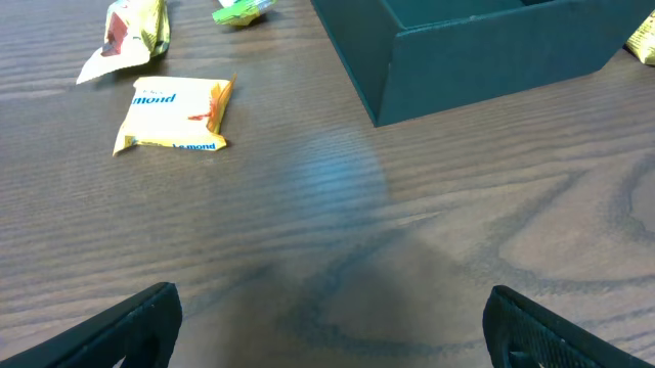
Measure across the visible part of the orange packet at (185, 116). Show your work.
Physical span ≈ 6.1 cm
Edges: (126, 115), (222, 118)
Span in pixels = √((222 − 126)² + (118 − 115)²) = 96 px
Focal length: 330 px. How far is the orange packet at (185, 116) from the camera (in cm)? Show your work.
Distance from the camera = focal length × physical span ÷ span in pixels = 330 × 6.1 ÷ 96 = 21.0 cm
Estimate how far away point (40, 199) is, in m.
0.209
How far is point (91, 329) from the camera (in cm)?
6.5
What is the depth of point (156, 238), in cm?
19.8
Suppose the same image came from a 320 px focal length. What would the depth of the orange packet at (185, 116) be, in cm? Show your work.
Distance from the camera = focal length × physical span ÷ span in pixels = 320 × 6.1 ÷ 96 = 20.3 cm
